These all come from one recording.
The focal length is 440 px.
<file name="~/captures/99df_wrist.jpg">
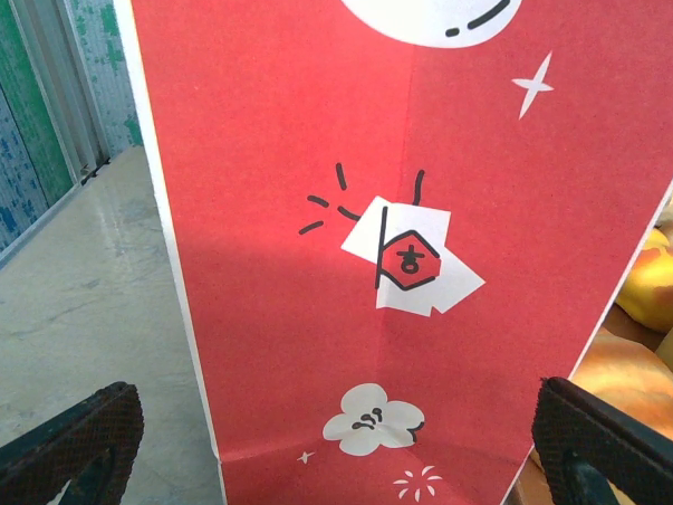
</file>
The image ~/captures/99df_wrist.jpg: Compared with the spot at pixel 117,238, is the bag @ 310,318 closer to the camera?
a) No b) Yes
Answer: b)
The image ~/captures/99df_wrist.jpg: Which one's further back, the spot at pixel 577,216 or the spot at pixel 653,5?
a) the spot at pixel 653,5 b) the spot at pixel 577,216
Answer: b)
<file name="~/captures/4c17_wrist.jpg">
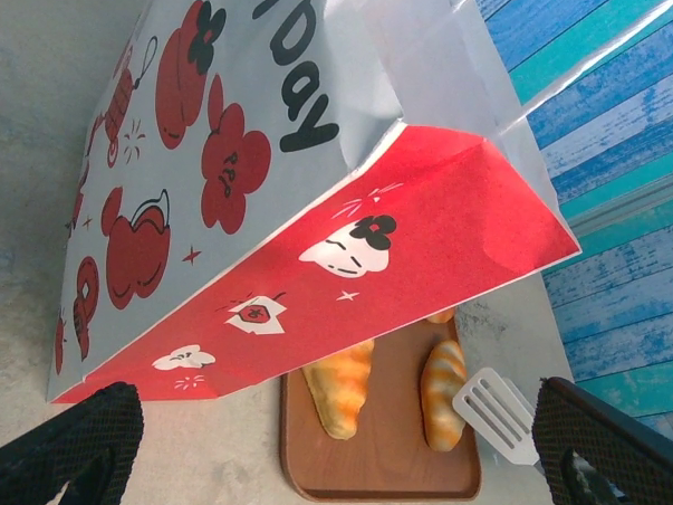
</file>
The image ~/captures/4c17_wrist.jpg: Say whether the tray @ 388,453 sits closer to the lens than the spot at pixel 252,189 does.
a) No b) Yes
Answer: a)
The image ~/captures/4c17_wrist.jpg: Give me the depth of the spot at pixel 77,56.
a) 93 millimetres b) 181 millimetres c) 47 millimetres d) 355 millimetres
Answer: d)
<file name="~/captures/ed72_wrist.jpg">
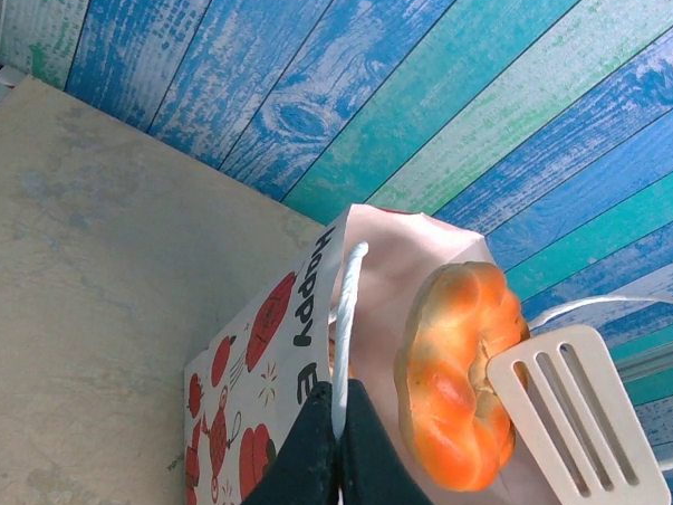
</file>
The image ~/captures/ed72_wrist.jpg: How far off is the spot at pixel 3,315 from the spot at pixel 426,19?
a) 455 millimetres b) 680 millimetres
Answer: a)
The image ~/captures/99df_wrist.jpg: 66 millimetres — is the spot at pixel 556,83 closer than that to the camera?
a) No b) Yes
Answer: a)
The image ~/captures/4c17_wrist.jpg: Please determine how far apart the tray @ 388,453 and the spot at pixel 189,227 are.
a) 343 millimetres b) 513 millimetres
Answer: a)
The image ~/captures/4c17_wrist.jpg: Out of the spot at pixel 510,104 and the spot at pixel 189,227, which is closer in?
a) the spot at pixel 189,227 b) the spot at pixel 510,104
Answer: a)
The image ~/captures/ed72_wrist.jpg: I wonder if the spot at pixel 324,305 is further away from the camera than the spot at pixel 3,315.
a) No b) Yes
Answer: a)
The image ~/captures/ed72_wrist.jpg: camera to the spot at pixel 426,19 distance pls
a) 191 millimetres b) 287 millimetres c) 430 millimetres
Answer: c)
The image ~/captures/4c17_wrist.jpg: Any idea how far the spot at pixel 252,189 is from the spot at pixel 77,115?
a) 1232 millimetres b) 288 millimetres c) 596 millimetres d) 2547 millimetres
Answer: b)
